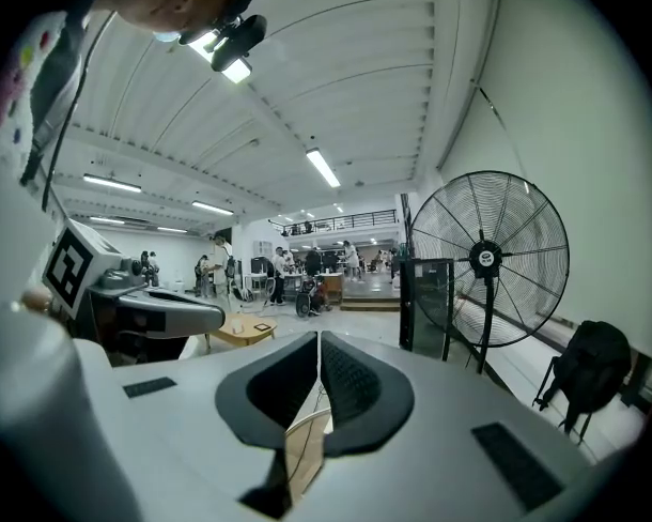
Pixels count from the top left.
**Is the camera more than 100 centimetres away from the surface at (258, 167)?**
yes

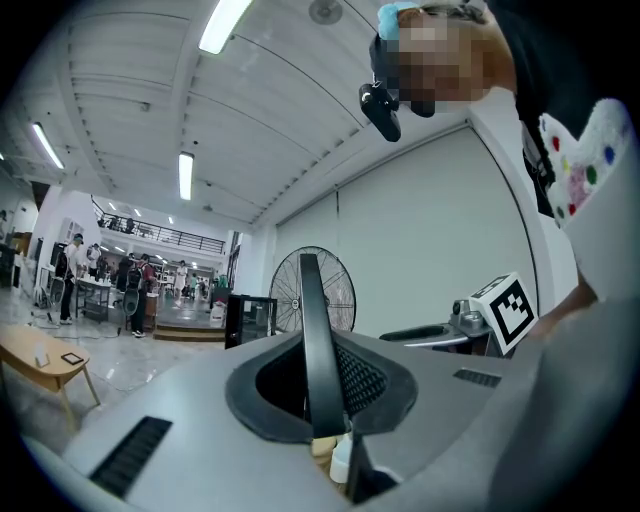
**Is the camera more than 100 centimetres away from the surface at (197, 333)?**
yes

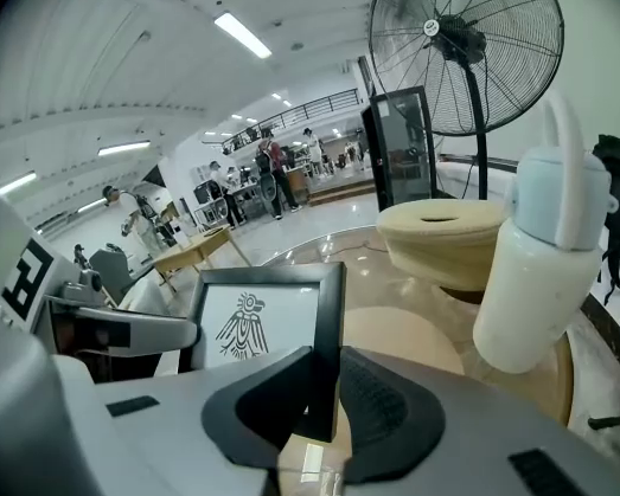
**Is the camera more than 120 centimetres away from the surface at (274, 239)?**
yes

